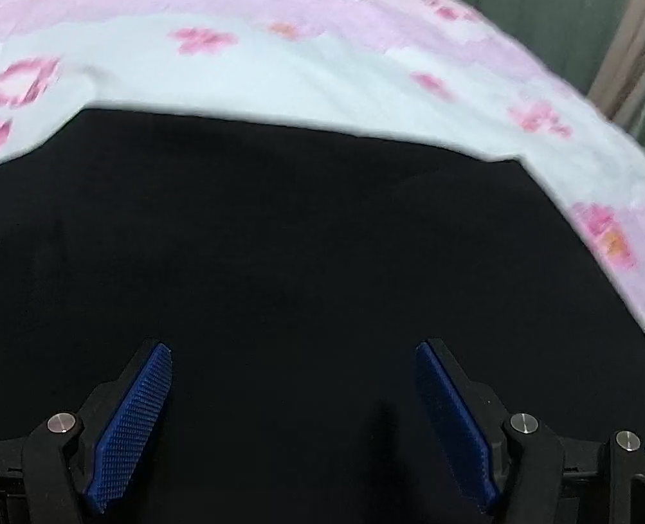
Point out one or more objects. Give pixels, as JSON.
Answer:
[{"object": "pink-and-white flowered bedcover", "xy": [233, 17]}]

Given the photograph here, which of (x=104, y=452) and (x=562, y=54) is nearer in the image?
(x=104, y=452)

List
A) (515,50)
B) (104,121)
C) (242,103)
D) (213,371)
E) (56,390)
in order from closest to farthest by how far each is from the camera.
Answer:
(56,390) → (213,371) → (104,121) → (242,103) → (515,50)

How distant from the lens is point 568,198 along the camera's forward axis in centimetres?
31.7

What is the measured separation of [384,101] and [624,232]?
11.44 inches

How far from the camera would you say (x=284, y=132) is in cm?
21.3

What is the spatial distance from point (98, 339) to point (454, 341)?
0.484 feet

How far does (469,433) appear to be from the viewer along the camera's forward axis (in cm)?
7.6

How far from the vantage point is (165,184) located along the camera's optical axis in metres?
0.165

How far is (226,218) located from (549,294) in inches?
7.59

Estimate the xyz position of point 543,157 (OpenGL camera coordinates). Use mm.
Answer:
(229, 103, -351)

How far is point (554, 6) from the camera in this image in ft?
3.766

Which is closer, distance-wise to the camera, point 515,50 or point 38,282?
point 38,282

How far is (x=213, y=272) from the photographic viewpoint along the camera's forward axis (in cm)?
15.1

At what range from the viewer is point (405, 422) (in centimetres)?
14.0

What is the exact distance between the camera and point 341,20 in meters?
0.409

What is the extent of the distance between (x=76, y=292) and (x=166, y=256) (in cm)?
3.9

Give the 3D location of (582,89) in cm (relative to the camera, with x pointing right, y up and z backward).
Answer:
(102.7, 64.6, -119.2)
